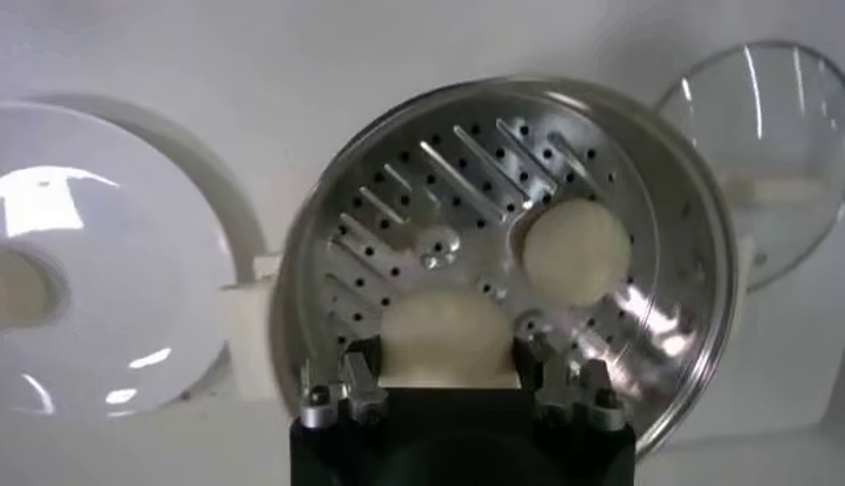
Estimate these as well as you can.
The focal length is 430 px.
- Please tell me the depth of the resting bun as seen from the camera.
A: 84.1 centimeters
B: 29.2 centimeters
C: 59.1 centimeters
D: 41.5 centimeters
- B
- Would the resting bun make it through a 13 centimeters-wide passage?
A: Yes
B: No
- A
